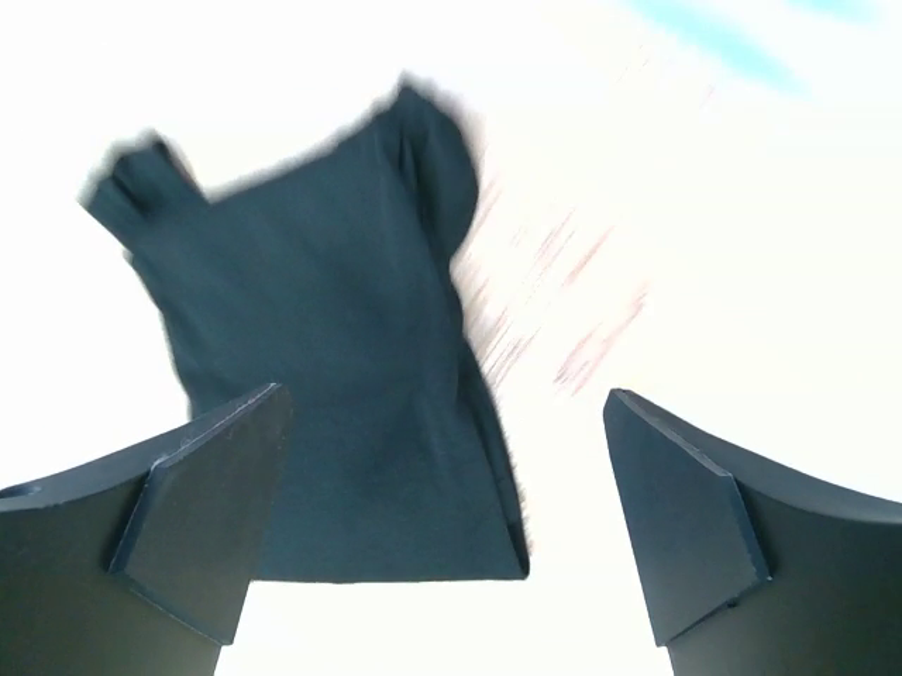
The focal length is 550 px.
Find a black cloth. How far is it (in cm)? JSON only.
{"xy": [305, 280], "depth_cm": 25.2}
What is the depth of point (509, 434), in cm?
25.8
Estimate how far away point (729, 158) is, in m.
0.206
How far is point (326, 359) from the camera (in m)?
0.258
